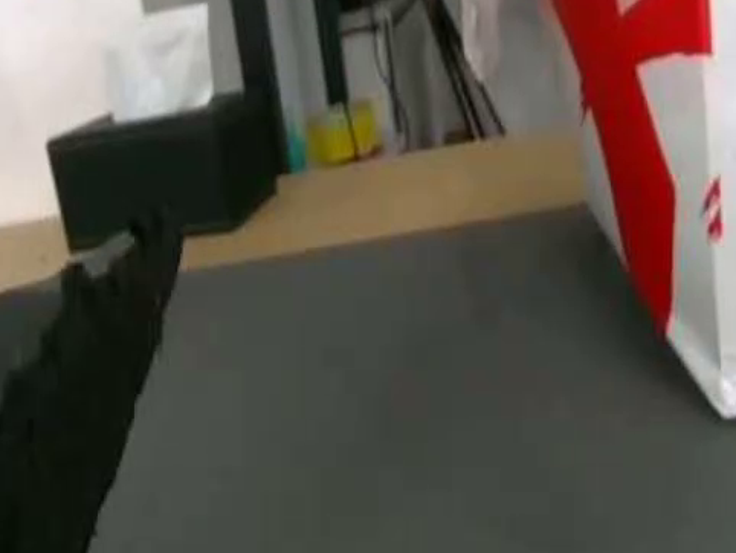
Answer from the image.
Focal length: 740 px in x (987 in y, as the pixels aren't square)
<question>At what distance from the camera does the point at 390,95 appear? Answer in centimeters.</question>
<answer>217cm from the camera.</answer>
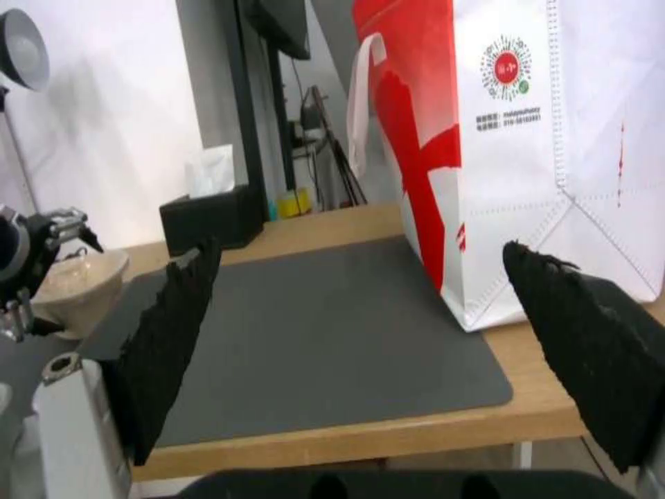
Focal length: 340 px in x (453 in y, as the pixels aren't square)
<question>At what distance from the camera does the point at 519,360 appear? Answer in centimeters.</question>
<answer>33cm from the camera.</answer>
